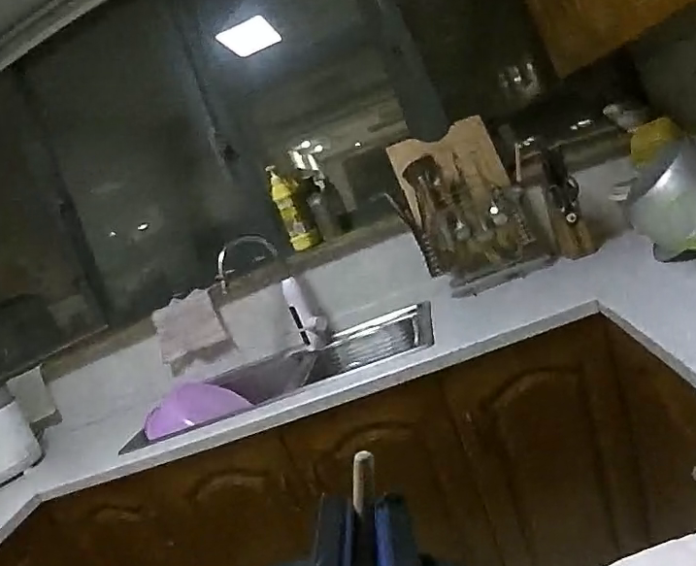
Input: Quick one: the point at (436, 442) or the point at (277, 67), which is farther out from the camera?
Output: Out of the point at (277, 67) and the point at (436, 442), the one further from the camera is the point at (277, 67).
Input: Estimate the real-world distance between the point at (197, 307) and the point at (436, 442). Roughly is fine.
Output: A straight line from the point at (197, 307) to the point at (436, 442) would be 0.9 m long.
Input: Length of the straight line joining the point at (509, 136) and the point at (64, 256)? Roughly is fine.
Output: The distance separating the point at (509, 136) and the point at (64, 256) is roughly 1.6 m.
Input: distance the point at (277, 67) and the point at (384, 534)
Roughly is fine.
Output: The vector from the point at (277, 67) to the point at (384, 534) has a length of 1.9 m.
